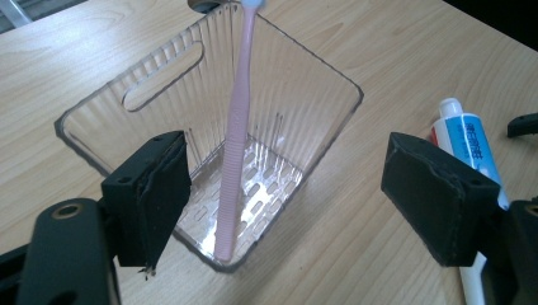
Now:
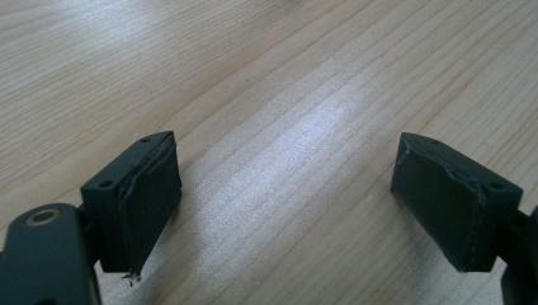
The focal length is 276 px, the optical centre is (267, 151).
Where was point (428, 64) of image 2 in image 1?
out of view
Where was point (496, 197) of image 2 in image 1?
on the gripper
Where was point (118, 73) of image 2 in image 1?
out of view
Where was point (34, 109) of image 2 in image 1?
out of view
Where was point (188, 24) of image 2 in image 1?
out of view
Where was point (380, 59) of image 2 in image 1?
out of view
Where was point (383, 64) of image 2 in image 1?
out of view
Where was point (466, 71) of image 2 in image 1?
out of view
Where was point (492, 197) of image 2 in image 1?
on the gripper
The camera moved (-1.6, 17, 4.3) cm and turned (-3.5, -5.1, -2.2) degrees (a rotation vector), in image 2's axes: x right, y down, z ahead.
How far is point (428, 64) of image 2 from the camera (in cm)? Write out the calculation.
In image 1: out of view, so can't triangulate
Estimated depth ~ 13.2 cm
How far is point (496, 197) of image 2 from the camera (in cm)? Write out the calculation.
In image 1: it moves with the camera, so can't triangulate
Estimated depth ~ 5.7 cm
